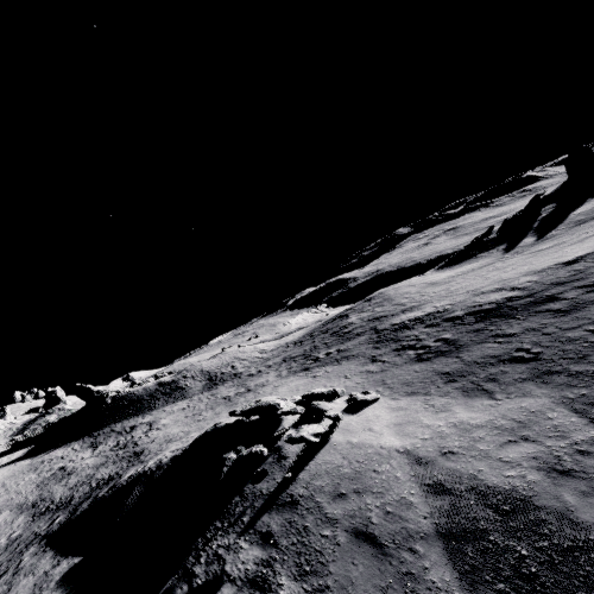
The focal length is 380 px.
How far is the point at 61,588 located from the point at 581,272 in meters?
22.3

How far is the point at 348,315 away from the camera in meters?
33.6

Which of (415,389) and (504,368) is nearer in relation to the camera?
(504,368)

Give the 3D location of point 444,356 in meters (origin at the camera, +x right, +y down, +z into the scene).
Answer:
(5.75, 2.42, 14.69)

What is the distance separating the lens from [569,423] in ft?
27.7

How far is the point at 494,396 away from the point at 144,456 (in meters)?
19.2

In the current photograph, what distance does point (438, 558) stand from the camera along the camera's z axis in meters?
6.66

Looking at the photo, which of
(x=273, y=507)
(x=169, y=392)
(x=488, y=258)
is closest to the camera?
(x=273, y=507)

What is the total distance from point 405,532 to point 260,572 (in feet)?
10.5

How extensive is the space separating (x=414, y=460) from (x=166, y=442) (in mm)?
17418

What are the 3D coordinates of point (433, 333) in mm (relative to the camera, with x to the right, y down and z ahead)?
(6427, 1827, 17957)

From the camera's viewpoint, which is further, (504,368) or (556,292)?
(556,292)

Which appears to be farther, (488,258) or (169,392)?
(169,392)

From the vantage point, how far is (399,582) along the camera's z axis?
651 cm

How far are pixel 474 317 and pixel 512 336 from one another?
3.70 meters

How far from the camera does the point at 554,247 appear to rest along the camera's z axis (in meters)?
25.1

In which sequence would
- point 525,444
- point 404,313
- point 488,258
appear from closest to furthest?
point 525,444 → point 404,313 → point 488,258

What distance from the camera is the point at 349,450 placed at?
1050 cm

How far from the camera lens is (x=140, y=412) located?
1436 inches

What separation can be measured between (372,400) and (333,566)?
21.7 feet

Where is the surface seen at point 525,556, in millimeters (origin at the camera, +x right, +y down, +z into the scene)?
(3829, 4374, 6046)

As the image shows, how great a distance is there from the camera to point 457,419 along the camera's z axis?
10144mm

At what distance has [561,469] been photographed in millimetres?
7286
